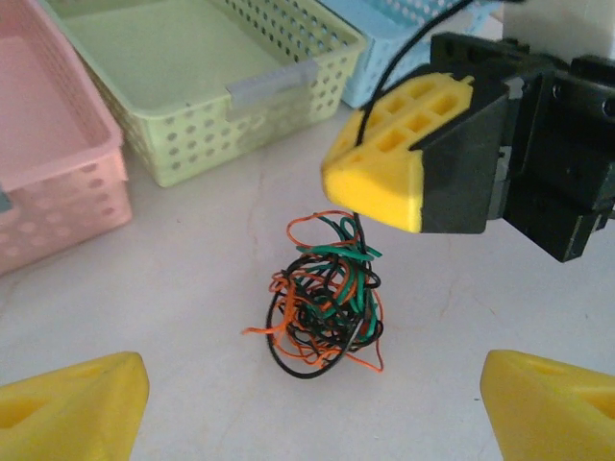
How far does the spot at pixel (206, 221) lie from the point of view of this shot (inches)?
Depth: 11.5in.
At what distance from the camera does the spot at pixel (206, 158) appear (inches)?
11.9in from the camera.
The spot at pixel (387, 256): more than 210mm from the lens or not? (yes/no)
Yes.
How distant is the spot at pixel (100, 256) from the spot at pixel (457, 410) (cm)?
That's roughly 26.0cm.
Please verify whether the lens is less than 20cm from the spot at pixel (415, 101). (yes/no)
Yes.
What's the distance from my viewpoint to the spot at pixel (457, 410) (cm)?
Somewhere near 23.9cm.
